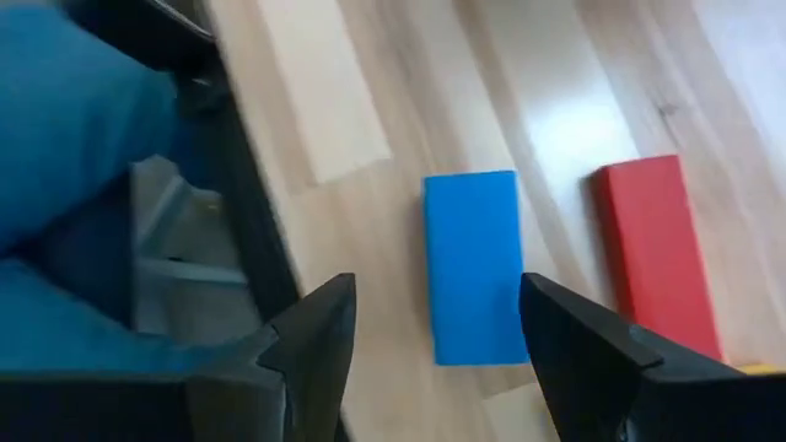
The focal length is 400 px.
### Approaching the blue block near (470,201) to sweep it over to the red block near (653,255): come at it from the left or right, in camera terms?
left

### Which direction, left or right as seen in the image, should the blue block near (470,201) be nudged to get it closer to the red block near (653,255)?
right

